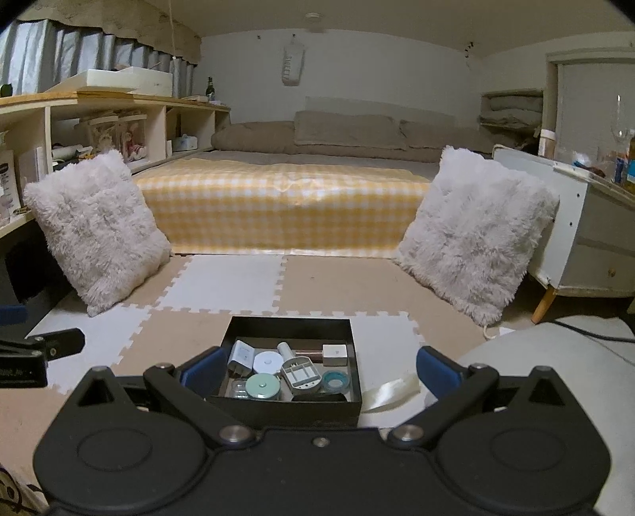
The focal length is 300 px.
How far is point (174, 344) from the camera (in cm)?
49.4
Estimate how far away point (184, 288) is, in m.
0.671
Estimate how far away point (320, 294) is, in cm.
67.3
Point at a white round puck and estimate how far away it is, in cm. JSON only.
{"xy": [268, 362], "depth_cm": 44.7}
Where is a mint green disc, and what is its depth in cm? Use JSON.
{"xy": [261, 386], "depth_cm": 38.4}
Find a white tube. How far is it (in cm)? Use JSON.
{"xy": [285, 350], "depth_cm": 47.0}
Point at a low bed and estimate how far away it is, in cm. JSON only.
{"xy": [286, 199], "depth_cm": 75.1}
